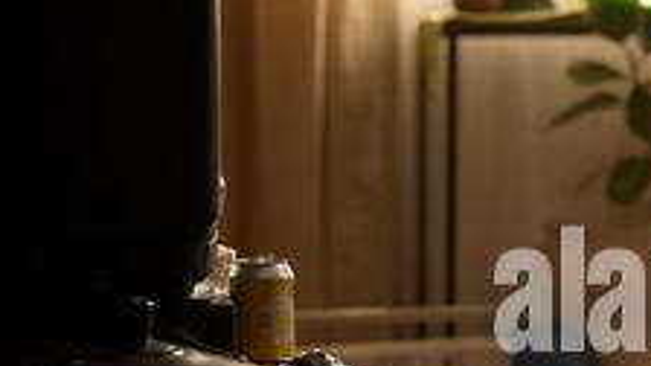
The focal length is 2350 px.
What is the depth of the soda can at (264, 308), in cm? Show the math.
Opposite edges: (262, 255), (265, 362)
True size ≈ 10.1 cm
Apparent size = √((265 - 262)² + (362 - 255)²) = 107 px
Distance = focal length × true size / apparent size = 2350 × 10.1 / 107 = 221.8 cm
